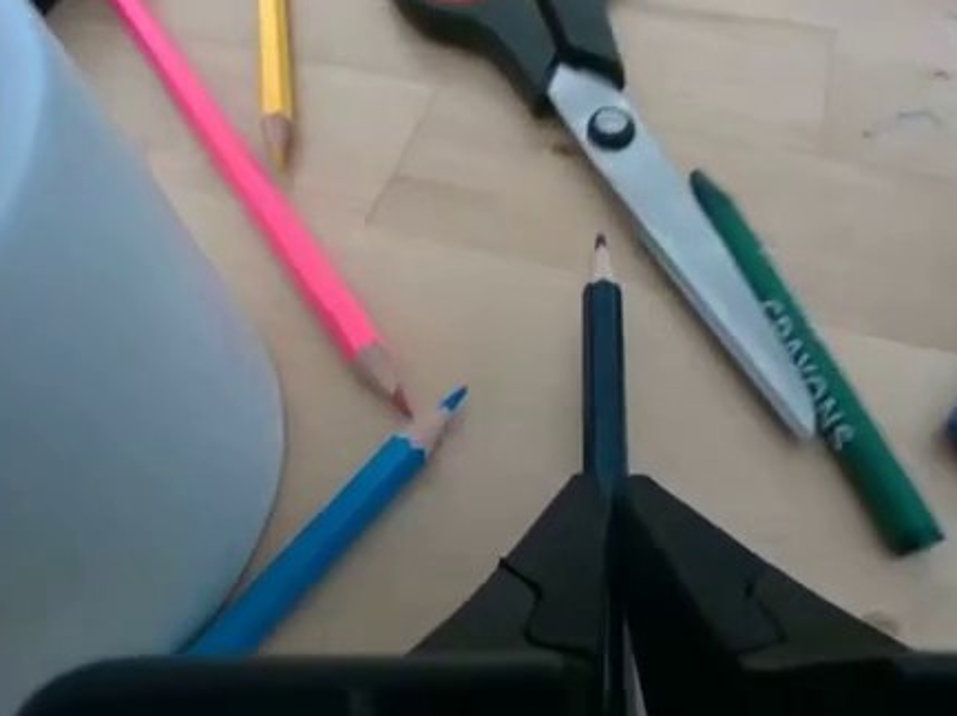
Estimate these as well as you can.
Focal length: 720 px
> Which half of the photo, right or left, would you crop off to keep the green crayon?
Left.
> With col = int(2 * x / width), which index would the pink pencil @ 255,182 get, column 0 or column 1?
Column 0.
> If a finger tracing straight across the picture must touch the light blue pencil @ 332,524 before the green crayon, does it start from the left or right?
Left.
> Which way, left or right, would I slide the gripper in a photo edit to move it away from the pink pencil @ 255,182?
Right.
